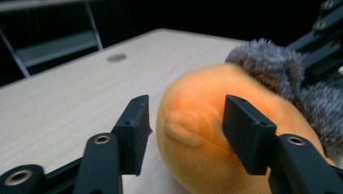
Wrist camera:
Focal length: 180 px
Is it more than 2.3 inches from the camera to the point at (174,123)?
Yes.
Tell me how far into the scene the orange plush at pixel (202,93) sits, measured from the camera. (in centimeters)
Its depth is about 11.2 centimeters.
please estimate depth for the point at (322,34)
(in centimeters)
Its depth is about 13.3 centimeters.
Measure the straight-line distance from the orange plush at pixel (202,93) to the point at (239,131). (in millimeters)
It comes to 37 millimeters.
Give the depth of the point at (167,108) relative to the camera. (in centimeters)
It's 11.3 centimeters away.
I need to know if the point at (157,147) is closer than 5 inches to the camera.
No.
